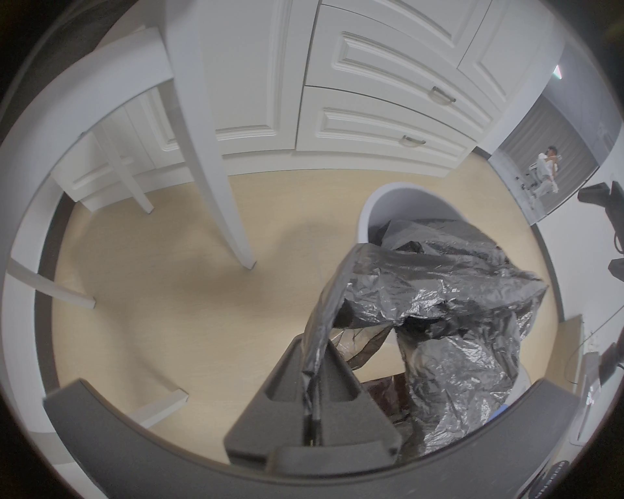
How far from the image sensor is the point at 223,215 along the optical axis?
0.18 meters

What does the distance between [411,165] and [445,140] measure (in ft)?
0.57

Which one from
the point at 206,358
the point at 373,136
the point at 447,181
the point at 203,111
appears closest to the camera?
the point at 203,111

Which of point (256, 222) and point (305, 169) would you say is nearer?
point (256, 222)

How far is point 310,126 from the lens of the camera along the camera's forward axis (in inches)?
14.86

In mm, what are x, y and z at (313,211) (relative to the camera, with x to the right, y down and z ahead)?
(4, -107, 460)

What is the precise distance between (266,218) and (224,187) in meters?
0.27

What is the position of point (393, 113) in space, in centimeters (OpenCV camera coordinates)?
(23.1, -38.4, 36.5)

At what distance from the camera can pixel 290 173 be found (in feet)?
1.66

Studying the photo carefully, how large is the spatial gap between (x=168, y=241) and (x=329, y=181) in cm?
49.9

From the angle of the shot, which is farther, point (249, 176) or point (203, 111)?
point (249, 176)

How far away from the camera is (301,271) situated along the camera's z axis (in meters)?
0.38

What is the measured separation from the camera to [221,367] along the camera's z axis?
0.27m

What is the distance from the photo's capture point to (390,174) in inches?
23.66

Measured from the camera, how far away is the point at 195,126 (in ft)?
0.30

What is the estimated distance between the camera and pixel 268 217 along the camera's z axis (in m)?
0.43

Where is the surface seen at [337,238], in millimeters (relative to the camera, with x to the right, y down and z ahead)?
(67, -29, 436)

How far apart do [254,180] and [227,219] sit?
1.105 feet

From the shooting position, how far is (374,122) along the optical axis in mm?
392

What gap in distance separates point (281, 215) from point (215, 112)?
0.30 metres

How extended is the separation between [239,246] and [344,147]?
424mm

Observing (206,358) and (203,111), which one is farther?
(206,358)

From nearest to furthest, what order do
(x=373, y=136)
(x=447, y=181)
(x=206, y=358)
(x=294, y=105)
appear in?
(x=206, y=358) < (x=294, y=105) < (x=373, y=136) < (x=447, y=181)
